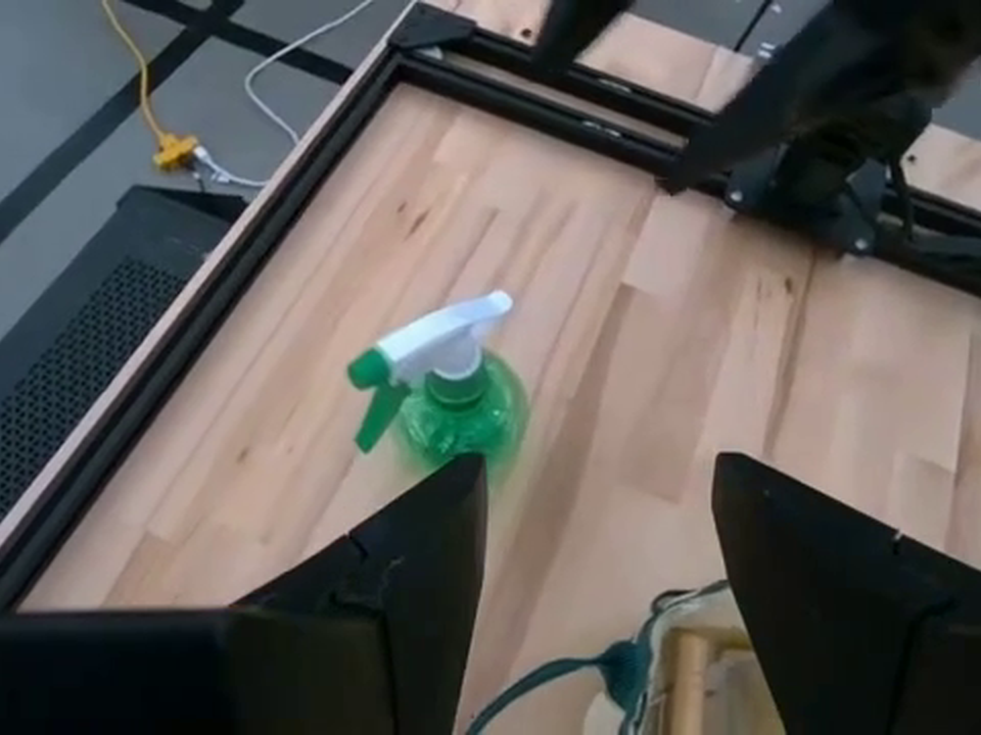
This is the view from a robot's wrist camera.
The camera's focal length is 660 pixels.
what sideways move puts the gripper in line with the bottle?
A: left 6.5 centimeters
B: right 6.5 centimeters
=> A
Please estimate how far the bottle lies ahead of the gripper tips along its pointing axis.
A: 44.9 centimeters
B: 22.9 centimeters
=> B
